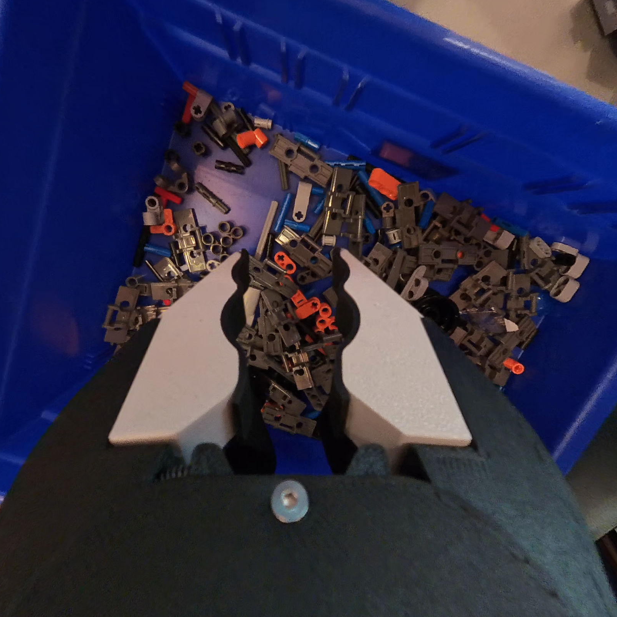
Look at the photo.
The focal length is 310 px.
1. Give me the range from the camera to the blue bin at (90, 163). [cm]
about 12.0 cm
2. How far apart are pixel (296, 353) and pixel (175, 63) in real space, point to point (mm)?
about 168 mm
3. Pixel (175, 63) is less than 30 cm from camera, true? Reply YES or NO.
YES
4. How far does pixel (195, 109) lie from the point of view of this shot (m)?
about 0.159 m
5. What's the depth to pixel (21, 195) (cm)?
about 9.9 cm
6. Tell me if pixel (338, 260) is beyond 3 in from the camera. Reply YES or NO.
YES
